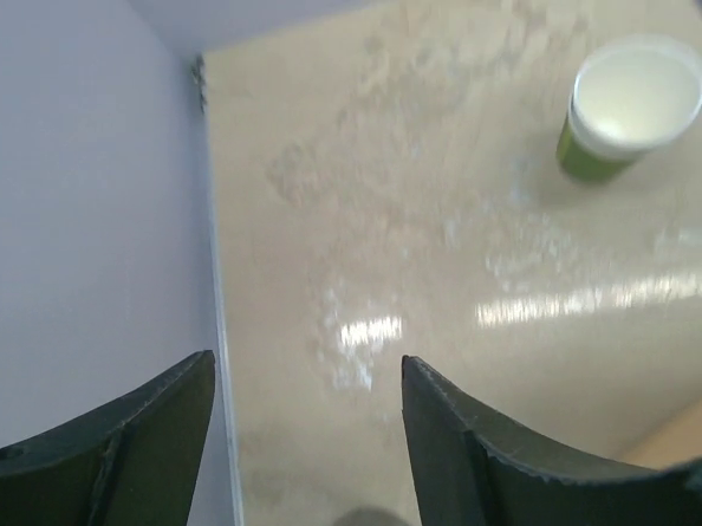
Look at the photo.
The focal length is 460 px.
### What's the spacing between the jaw tips and the lidless green cup at pixel (635, 101)?
~36.3 centimeters

